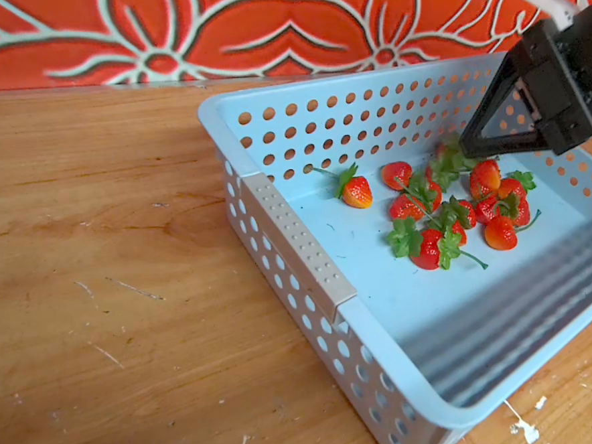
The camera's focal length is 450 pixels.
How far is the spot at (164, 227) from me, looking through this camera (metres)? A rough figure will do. Roughly 0.32 m.
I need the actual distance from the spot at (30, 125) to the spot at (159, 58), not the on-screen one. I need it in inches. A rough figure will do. Roughly 5 in.
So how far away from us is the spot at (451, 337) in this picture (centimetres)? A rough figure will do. Roughly 26 cm.
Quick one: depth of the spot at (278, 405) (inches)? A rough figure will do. Roughly 9 in.
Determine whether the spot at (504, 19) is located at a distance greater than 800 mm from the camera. No.
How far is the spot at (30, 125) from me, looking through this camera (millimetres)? Roughly 377 mm.
